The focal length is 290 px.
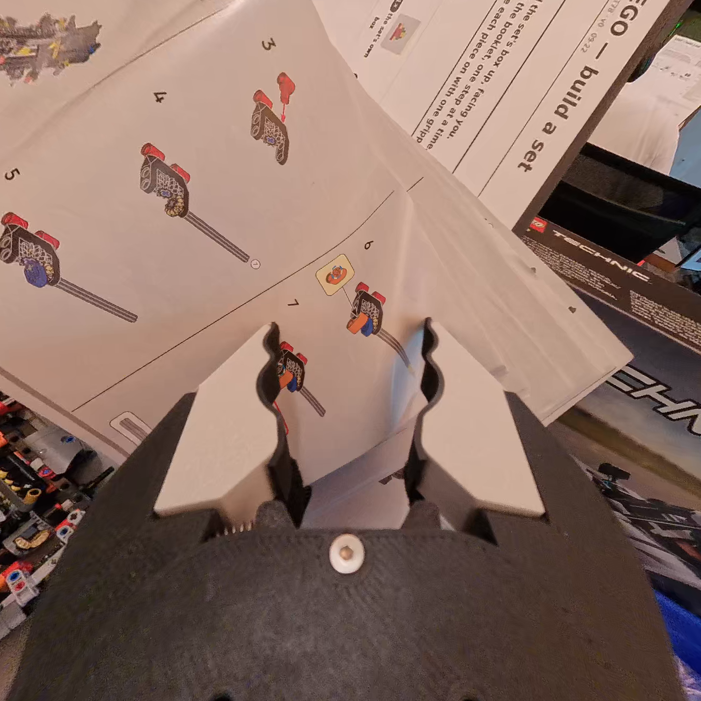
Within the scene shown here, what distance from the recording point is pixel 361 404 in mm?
153

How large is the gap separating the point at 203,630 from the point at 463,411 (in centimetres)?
7.1

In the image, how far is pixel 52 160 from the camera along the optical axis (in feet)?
0.386

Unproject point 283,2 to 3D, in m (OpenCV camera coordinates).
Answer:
(-0.031, -0.160, 0.135)

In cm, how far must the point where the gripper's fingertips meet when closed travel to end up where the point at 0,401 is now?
34.3

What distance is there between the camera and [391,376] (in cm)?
15.2

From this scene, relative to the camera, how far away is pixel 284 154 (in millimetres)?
137

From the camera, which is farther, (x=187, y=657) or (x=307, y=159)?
(x=307, y=159)

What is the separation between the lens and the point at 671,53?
1174 mm

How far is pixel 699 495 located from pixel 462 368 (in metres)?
0.200

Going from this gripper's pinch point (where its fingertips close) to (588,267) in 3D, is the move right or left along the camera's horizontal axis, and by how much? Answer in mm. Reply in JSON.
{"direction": "right", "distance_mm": 131}

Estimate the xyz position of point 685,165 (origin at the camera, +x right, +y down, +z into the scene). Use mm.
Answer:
(5135, -2840, 4508)

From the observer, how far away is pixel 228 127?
0.129 metres

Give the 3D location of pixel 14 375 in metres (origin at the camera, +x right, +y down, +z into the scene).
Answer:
(-0.135, 0.010, 0.118)

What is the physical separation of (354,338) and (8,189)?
15.1 cm

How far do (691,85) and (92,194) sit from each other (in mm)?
2001

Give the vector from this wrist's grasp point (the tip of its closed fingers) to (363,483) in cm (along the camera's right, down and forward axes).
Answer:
(0.7, 9.4, 2.3)

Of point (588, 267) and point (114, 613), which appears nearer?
point (114, 613)

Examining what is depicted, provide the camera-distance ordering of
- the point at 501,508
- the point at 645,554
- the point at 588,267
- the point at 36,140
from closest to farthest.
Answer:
the point at 501,508 < the point at 36,140 < the point at 588,267 < the point at 645,554

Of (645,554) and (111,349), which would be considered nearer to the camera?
(111,349)

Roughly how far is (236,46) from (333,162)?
0.195ft

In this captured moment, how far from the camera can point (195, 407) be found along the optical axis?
0.083 m

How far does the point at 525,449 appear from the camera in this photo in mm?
72

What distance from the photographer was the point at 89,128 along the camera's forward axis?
0.120 m

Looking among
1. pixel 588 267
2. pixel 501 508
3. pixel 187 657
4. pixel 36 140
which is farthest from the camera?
pixel 588 267

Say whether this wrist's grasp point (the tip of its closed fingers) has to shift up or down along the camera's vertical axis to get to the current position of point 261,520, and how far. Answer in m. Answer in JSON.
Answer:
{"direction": "down", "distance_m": 0.048}

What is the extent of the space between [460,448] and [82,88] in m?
0.198
